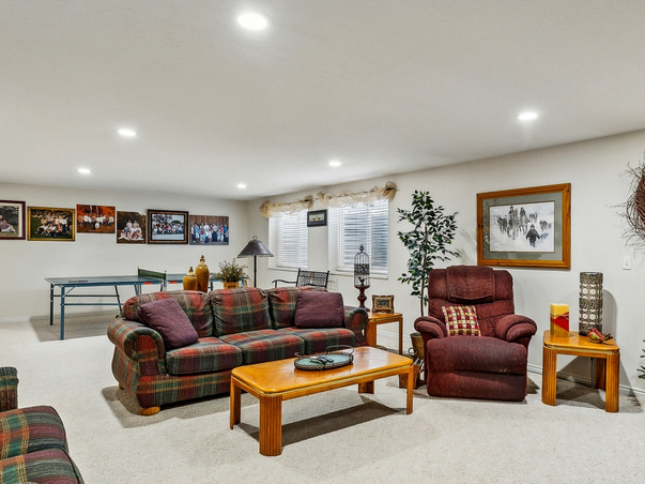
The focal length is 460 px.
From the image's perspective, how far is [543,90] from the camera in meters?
2.80

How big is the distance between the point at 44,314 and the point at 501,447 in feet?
25.3

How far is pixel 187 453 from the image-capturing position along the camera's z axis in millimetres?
2804

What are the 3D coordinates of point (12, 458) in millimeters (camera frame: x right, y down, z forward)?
(-1135, 806, 1800)

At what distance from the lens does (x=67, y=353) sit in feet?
17.8

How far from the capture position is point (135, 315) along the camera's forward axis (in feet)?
13.2

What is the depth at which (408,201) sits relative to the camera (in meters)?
5.93

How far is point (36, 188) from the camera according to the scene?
308 inches

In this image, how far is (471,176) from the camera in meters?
5.09

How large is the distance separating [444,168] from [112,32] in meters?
3.97

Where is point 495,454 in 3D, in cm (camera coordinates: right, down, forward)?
(105, 127, 263)

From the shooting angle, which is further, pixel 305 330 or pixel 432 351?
pixel 305 330

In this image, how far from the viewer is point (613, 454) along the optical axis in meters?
2.58

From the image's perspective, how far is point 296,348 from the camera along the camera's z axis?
165 inches

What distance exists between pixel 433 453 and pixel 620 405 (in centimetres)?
187

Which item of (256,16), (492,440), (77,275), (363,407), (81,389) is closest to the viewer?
(256,16)

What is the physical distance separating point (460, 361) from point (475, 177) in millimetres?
2315

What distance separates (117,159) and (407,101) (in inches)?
147

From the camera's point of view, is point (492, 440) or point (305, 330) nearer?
point (492, 440)

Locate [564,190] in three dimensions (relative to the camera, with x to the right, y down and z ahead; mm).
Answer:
(2290, -483, 4149)

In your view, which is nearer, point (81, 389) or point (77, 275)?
point (81, 389)

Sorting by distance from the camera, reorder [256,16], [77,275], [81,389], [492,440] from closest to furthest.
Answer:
[256,16]
[492,440]
[81,389]
[77,275]

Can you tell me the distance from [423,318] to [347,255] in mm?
3105
